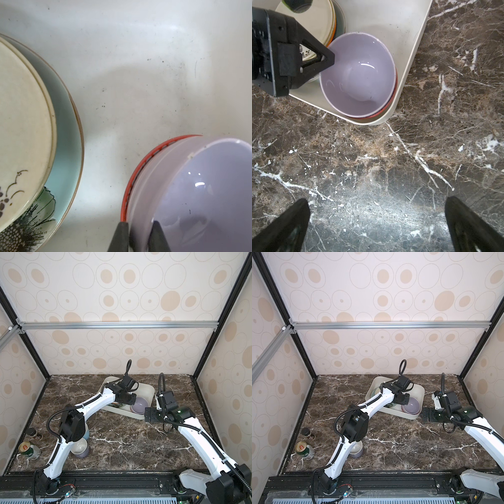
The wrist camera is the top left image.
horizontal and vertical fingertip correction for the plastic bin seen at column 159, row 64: 3 cm to the right / 7 cm up
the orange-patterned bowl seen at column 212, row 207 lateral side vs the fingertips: right
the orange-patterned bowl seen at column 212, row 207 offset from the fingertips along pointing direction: 4 cm
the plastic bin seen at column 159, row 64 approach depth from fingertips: 14 cm
